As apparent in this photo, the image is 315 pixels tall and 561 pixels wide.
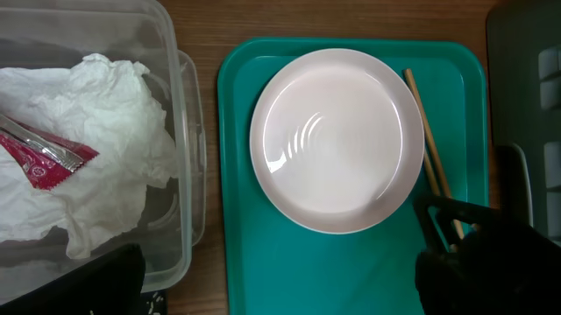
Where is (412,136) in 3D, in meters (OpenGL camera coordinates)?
(0.144, 0.024, -0.312)

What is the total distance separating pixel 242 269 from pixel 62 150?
19.0 cm

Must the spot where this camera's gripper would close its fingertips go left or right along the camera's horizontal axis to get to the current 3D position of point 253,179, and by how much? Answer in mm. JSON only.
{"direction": "left", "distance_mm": 28}

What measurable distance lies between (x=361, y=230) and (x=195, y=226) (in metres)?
0.169

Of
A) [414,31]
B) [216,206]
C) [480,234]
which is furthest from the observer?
[414,31]

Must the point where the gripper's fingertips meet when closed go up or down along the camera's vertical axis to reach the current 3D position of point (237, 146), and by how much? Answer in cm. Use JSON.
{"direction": "up", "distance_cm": 4.6}

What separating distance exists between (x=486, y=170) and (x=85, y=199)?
0.417m

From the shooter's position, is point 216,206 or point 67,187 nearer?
point 67,187

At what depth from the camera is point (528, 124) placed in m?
0.313

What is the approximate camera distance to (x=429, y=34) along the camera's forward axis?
1.087 feet

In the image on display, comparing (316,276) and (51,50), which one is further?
(316,276)

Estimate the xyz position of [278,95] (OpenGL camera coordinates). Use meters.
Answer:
(-0.004, 0.063, -0.288)

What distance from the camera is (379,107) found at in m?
0.311

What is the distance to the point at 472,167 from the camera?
33.9cm

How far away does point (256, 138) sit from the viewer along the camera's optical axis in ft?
0.919

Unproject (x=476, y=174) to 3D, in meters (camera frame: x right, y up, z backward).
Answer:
(0.232, -0.019, -0.336)

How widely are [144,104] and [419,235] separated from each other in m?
0.322

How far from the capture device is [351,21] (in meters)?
0.312

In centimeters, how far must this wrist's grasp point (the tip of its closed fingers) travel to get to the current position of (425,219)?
19.1

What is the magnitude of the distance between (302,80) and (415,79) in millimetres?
137

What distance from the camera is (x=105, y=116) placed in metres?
0.236

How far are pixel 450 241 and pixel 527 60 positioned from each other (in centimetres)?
22.1

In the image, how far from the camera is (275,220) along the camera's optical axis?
298 millimetres

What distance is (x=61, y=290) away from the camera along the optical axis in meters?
0.062

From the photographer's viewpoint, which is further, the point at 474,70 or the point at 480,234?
the point at 474,70

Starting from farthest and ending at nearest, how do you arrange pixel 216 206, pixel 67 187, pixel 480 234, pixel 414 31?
1. pixel 414 31
2. pixel 216 206
3. pixel 67 187
4. pixel 480 234

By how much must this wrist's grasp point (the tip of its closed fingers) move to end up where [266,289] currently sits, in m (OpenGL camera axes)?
(-0.015, -0.104, -0.202)
